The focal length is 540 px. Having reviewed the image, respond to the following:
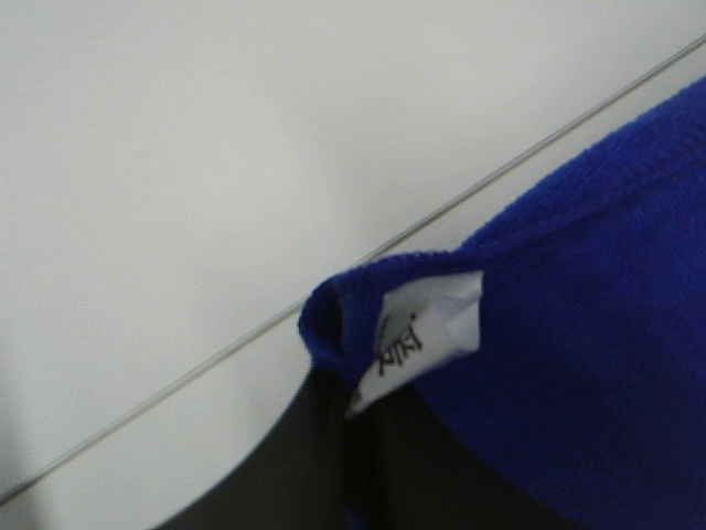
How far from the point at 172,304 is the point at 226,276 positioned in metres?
0.028

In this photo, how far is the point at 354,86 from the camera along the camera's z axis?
0.276m

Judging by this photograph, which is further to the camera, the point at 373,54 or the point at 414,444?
the point at 373,54

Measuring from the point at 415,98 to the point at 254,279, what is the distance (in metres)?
0.115

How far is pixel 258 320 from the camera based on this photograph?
0.234 m

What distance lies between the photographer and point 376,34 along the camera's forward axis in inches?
11.28

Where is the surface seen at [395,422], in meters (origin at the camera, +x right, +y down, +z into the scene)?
(0.007, 0.028, 0.085)

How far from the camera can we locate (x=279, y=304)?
23.5 centimetres

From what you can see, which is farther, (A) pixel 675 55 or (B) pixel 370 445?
(A) pixel 675 55

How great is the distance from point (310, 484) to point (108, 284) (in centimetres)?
22.5

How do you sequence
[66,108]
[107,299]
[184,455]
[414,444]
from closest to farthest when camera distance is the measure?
[414,444], [184,455], [107,299], [66,108]

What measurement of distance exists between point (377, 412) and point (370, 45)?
0.771 ft

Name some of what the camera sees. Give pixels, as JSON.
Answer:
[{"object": "white tag", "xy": [425, 331]}]

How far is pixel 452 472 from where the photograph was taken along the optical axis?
0.071m

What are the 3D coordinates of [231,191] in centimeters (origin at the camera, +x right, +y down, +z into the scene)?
(-5.9, -2.4, 26.8)

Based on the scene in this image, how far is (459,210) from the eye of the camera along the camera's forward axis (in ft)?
0.759

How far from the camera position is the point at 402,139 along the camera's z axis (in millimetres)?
254

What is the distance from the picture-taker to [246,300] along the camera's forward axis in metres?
0.240
